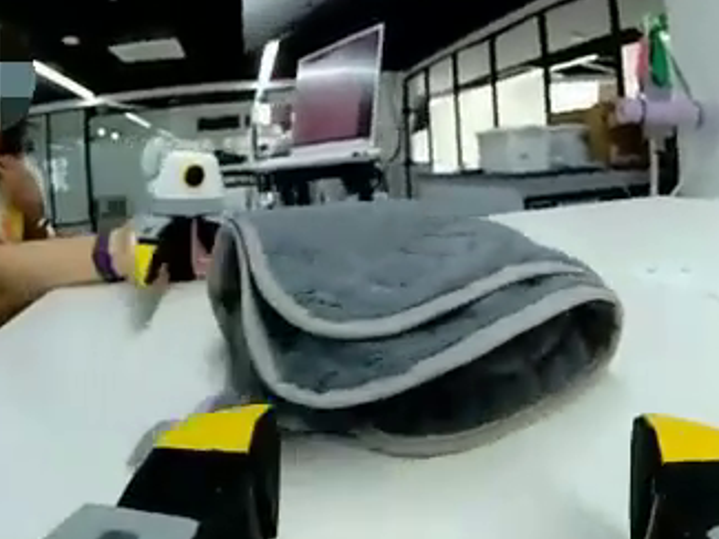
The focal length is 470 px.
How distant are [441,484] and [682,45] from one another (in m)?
2.857

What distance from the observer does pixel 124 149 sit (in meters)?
6.010

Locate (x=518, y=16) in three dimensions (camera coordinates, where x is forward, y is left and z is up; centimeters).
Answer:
(436.9, -167.8, 277.0)

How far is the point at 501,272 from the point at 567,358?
0.062 metres

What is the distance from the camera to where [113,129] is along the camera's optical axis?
5895 millimetres

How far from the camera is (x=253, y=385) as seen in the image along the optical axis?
0.677 feet

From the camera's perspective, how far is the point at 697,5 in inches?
70.32

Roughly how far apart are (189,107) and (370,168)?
630.0cm

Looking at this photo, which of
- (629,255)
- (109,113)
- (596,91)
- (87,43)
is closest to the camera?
(629,255)

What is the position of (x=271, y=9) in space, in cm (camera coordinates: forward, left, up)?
(98.0, 23.5, 60.2)

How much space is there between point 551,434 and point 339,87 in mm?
873

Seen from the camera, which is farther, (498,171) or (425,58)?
(425,58)

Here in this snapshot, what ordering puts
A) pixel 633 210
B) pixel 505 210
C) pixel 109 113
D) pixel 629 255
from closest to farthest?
pixel 629 255
pixel 633 210
pixel 505 210
pixel 109 113

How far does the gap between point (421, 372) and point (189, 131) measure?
276.17 inches

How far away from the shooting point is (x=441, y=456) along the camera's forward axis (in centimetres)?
17.5

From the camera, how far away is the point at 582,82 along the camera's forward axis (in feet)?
12.356

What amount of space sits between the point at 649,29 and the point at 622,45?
63.36 inches

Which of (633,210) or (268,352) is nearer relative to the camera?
(268,352)

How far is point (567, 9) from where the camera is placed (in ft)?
12.087

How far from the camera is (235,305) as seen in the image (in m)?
0.283

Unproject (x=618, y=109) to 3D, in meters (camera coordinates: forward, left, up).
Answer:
(1.917, -1.240, 0.763)

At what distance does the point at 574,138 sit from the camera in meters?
2.450

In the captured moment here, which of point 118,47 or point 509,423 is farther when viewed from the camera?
point 118,47
